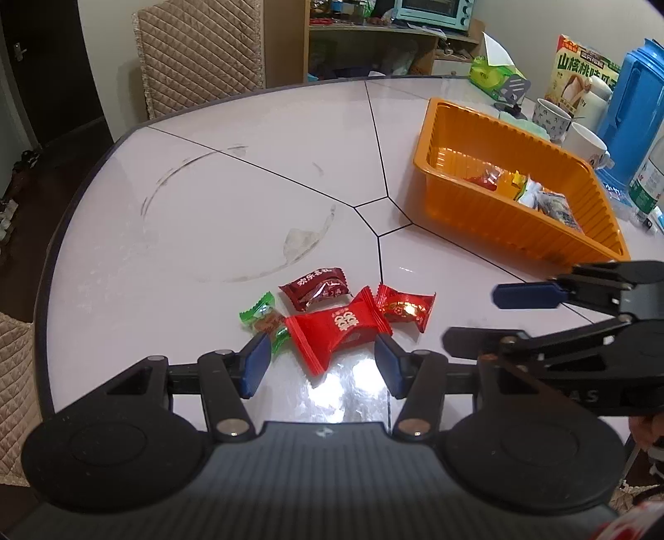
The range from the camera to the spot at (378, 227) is thirty centimetres.
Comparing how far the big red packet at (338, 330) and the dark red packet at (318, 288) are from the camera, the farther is the dark red packet.
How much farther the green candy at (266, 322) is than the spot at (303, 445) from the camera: sixteen centimetres.
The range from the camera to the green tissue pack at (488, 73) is fifty-eight centimetres.
